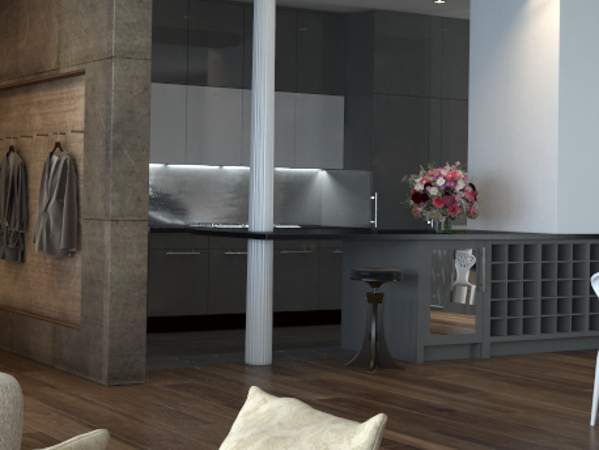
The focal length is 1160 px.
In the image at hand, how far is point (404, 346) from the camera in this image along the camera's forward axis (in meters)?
8.70

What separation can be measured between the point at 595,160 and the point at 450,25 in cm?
270

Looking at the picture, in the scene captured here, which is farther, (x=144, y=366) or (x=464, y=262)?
(x=464, y=262)

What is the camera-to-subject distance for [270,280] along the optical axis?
8269mm

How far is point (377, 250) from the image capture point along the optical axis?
8.96 metres

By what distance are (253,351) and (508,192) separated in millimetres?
2766

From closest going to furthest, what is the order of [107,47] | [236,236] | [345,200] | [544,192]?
[107,47], [236,236], [544,192], [345,200]

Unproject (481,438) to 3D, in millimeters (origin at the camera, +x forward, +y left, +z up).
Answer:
(5953, -897, -1061)

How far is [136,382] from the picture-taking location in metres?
7.21

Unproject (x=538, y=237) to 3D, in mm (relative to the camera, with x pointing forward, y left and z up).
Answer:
(9196, -1820, -91)

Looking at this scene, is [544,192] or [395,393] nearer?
[395,393]

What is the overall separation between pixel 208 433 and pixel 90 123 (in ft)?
7.91

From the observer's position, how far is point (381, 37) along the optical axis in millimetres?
11167

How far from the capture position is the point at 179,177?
1083 cm

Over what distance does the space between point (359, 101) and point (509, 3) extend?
6.76 feet

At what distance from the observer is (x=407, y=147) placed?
37.4ft

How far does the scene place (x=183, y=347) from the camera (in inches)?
356

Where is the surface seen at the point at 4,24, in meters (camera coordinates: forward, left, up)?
(8.56, 2.23, 1.52)

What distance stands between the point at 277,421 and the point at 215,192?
28.3 feet

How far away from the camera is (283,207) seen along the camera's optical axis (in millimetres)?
11520

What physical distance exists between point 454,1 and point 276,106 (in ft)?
6.18

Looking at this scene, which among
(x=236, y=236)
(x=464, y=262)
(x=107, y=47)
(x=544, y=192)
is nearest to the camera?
(x=107, y=47)

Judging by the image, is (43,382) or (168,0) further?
(168,0)
